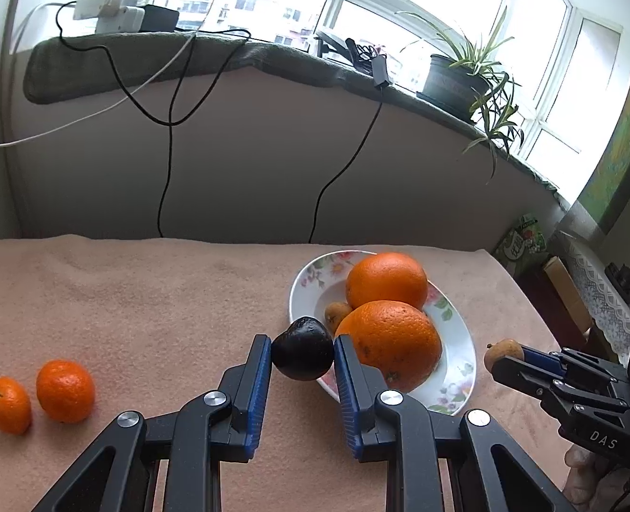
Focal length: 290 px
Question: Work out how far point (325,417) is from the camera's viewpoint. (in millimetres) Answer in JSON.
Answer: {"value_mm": 180}

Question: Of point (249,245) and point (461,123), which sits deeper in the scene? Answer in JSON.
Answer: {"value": "point (461,123)"}

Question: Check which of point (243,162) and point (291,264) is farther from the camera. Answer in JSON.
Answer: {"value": "point (243,162)"}

